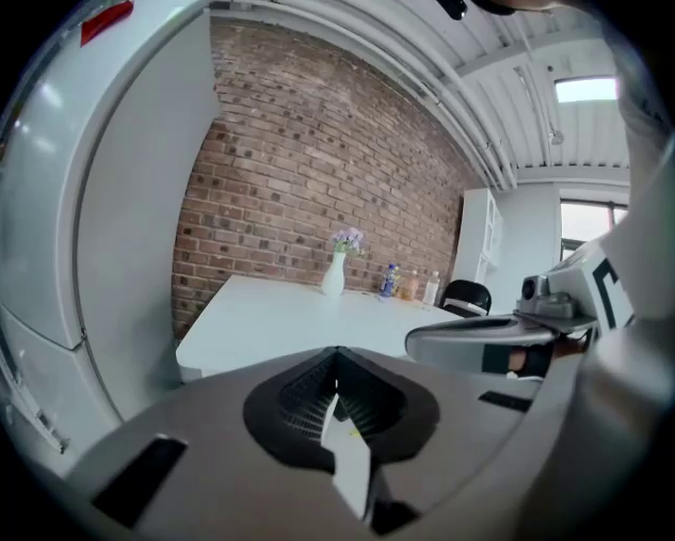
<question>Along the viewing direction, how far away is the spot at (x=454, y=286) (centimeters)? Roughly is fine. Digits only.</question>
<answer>132</answer>
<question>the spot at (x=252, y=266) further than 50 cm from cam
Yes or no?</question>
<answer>Yes.</answer>
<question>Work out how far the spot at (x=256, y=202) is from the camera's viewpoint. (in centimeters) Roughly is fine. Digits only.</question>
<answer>68</answer>
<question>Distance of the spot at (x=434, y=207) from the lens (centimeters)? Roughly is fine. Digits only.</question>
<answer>123</answer>
